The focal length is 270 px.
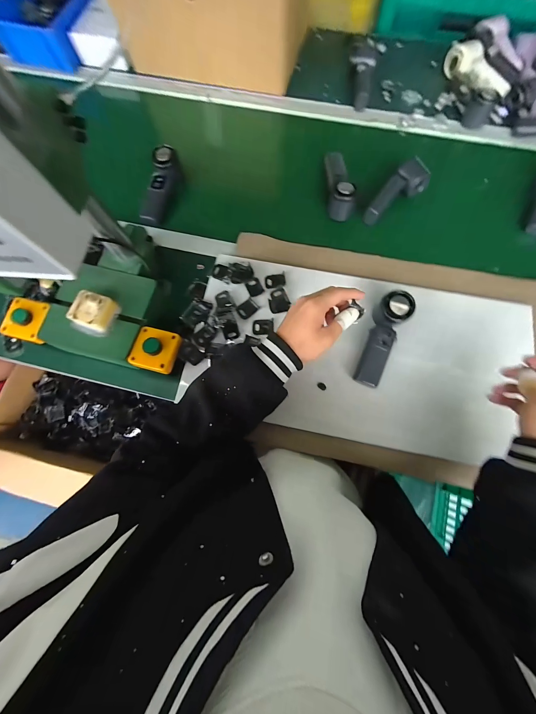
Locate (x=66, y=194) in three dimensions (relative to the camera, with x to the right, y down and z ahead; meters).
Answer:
(-0.216, -0.175, 0.288)

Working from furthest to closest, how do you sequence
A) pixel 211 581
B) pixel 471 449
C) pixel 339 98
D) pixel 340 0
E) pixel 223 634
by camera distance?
pixel 340 0
pixel 339 98
pixel 471 449
pixel 211 581
pixel 223 634

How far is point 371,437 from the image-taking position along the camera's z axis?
488mm

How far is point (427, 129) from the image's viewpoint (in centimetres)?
61.7

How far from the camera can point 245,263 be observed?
505 millimetres

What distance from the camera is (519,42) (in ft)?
2.08

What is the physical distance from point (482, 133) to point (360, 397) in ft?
2.27

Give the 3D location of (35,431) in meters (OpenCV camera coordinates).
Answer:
(-0.609, 0.196, 0.702)

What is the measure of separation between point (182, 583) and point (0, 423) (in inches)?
31.36

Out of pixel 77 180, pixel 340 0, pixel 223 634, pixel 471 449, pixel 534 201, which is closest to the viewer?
pixel 223 634

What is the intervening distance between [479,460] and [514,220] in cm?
51.5

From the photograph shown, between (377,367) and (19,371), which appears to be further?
(19,371)

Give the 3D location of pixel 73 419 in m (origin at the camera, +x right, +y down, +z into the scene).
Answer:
(-0.511, 0.164, 0.707)

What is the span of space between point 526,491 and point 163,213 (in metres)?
0.74

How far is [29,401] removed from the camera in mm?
733

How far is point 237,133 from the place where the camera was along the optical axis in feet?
2.59

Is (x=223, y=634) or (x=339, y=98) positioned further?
(x=339, y=98)

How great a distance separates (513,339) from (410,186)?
0.36 m

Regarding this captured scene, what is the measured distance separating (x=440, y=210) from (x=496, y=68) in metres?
0.35

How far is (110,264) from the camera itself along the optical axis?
484mm

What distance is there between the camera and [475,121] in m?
0.62

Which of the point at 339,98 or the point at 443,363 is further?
the point at 339,98

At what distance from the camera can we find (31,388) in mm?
729
